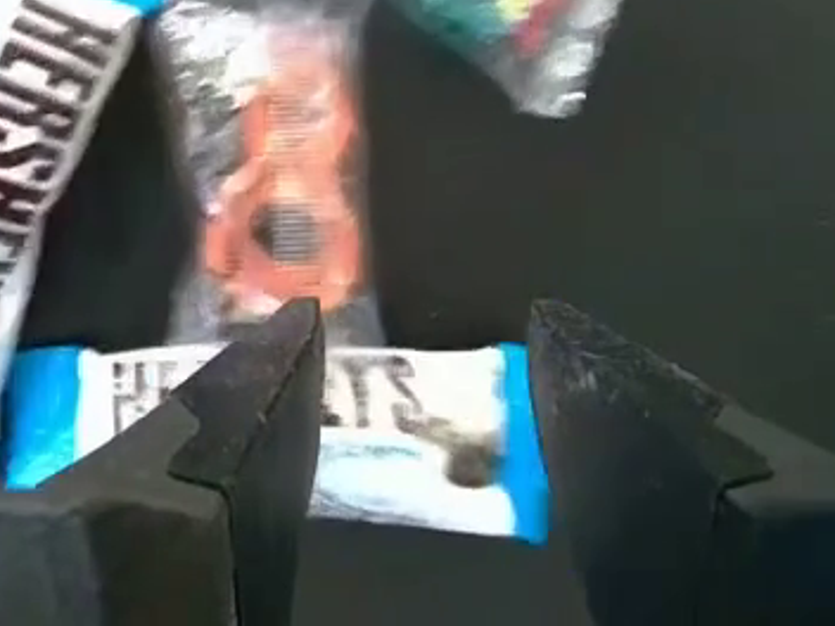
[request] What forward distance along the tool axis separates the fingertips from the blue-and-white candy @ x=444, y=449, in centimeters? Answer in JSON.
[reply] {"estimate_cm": 1.2}
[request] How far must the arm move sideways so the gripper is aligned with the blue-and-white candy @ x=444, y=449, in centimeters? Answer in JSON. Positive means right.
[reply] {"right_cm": 0.4}
